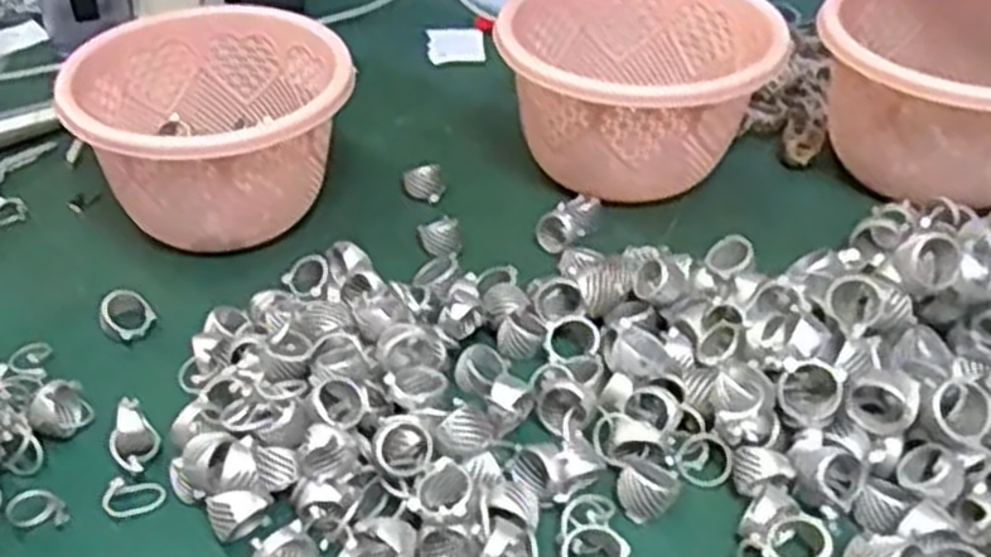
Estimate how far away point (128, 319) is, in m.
0.484
